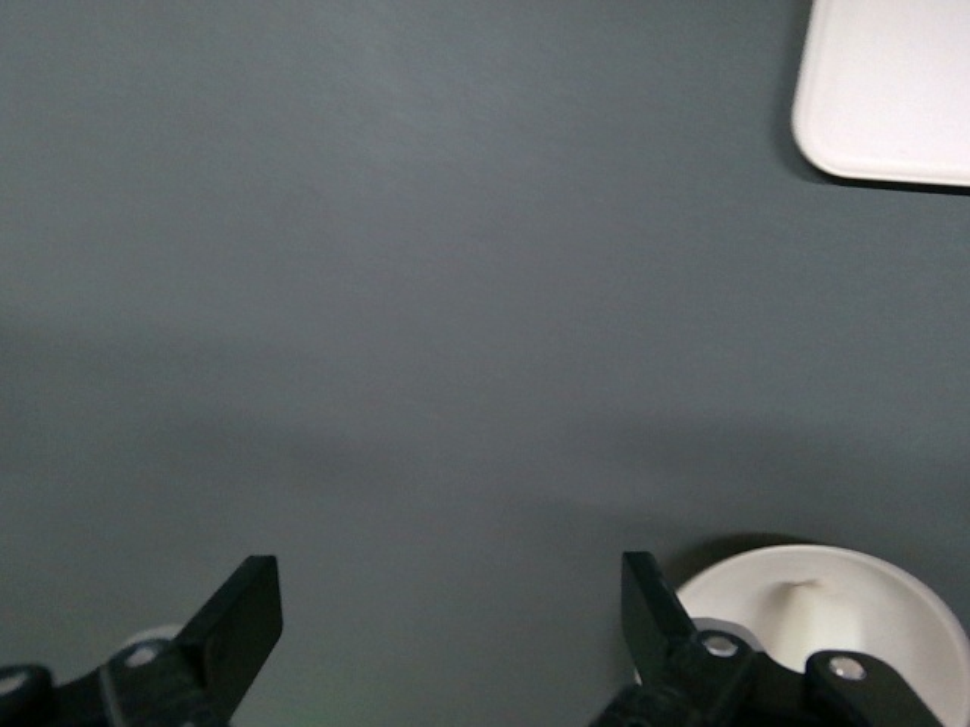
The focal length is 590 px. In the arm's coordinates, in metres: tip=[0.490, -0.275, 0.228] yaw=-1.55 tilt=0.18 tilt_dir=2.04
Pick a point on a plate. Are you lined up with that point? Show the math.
Plate: pixel (910, 585)
Going straight down, the gripper lands at: (532, 404)
Offset right in the picture ≈ 0.234 m
Offset up in the picture ≈ -0.105 m
Picture right, in the arm's axes = (cos(yaw), sin(yaw)) = (cos(-1.55), sin(-1.55)) = (0.021, -1.000)
Picture up, in the arm's axes = (-sin(yaw), cos(yaw)) = (1.000, 0.021)
Move = offset right × picture right + offset up × picture up = 0.234 × (0.021, -1.000) + (-0.105) × (1.000, 0.021) = (-0.100, -0.236) m
New position = tip + move = (0.490, -0.275) + (-0.100, -0.236) = (0.390, -0.511) m
Length of the move = √((-0.100)² + (-0.236)²) = 0.256 m
Lined up (within 0.02 m)? 0.256 ≥ 0.02, so no
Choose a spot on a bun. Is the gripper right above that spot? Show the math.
Bun: pixel (802, 603)
Going straight down, the gripper lands at: (532, 404)
Offset right in the picture ≈ 0.178 m
Offset up in the picture ≈ -0.130 m
Picture right, in the arm's axes = (cos(yaw), sin(yaw)) = (cos(-1.55), sin(-1.55)) = (0.021, -1.000)
Picture up, in the arm's axes = (-sin(yaw), cos(yaw)) = (1.000, 0.021)
Move = offset right × picture right + offset up × picture up = 0.178 × (0.021, -1.000) + (-0.130) × (1.000, 0.021) = (-0.126, -0.181) m
New position = tip + move = (0.490, -0.275) + (-0.126, -0.181) = (0.364, -0.456) m
Length of the move = √((-0.126)² + (-0.181)²) = 0.221 m
Lined up (within 0.02 m)? 0.221 ≥ 0.02, so no
